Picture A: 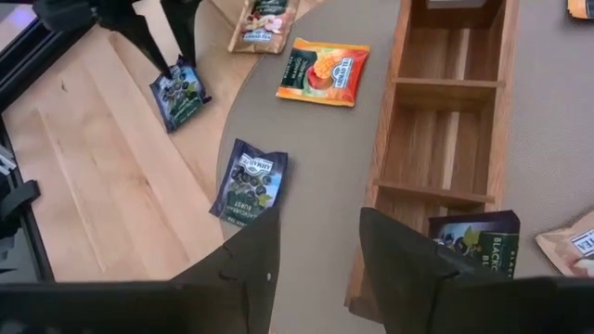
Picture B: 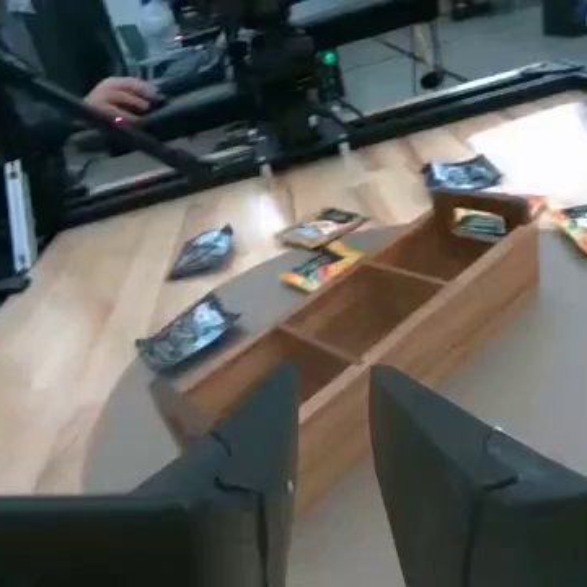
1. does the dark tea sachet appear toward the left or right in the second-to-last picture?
right
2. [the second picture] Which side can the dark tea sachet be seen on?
left
